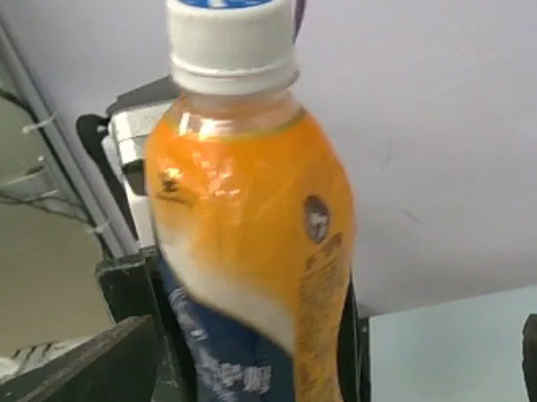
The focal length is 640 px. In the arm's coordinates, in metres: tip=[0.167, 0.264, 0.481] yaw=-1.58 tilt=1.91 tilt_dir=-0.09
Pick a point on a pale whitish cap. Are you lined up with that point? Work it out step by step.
Pale whitish cap: at (230, 25)
Where the gripper would land if it went straight down: below the image
Gap right in the image: about -0.010 m
Gap up in the image: about 0.032 m
Image right, in the arm's axes = (cos(yaw), sin(yaw)) = (cos(-1.58), sin(-1.58)) = (-0.009, -1.000)
Image up, in the arm's axes = (-sin(yaw), cos(yaw)) = (1.000, -0.009)
Move = gap right * image right + gap up * image up = -0.010 * (-0.009, -1.000) + 0.032 * (1.000, -0.009) = (0.032, 0.010) m
Target = tip + move = (0.167, 0.264) + (0.032, 0.010) = (0.199, 0.274) m
Distance to move = sqrt(0.032^2 + 0.010^2) = 0.034 m
Lined up (within 0.02 m)? 0.034 >= 0.02, so no
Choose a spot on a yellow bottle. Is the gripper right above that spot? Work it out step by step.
Yellow bottle: at (248, 188)
Where the gripper would land if it went straight down: below the image
Gap right in the image: about -0.015 m
Gap up in the image: about 0.022 m
Image right, in the arm's axes = (cos(yaw), sin(yaw)) = (cos(-1.58), sin(-1.58)) = (-0.009, -1.000)
Image up, in the arm's axes = (-sin(yaw), cos(yaw)) = (1.000, -0.009)
Move = gap right * image right + gap up * image up = -0.015 * (-0.009, -1.000) + 0.022 * (1.000, -0.009) = (0.022, 0.015) m
Target = tip + move = (0.167, 0.264) + (0.022, 0.015) = (0.189, 0.279) m
Distance to move = sqrt(0.022^2 + 0.015^2) = 0.027 m
Lined up (within 0.02 m)? 0.027 >= 0.02, so no
